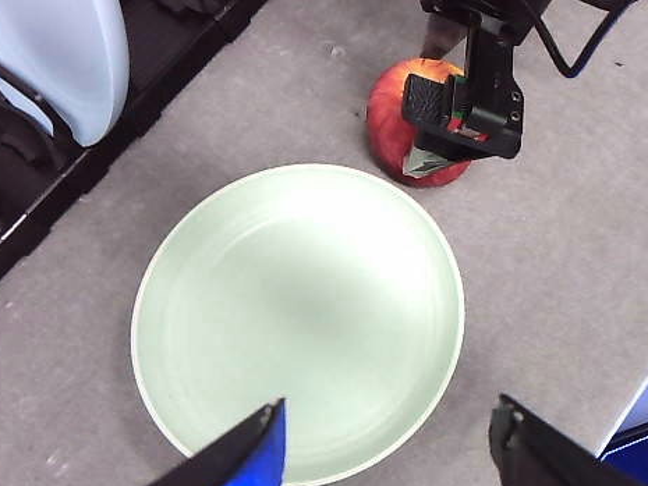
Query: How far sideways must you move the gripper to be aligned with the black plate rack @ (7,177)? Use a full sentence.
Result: The side offset from the fingertips to the black plate rack @ (7,177) works out to 270 millimeters to the left.
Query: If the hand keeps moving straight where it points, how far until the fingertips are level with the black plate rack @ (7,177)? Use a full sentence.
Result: For the fingertips to be even with the black plate rack @ (7,177), the arm must advance 341 millimeters.
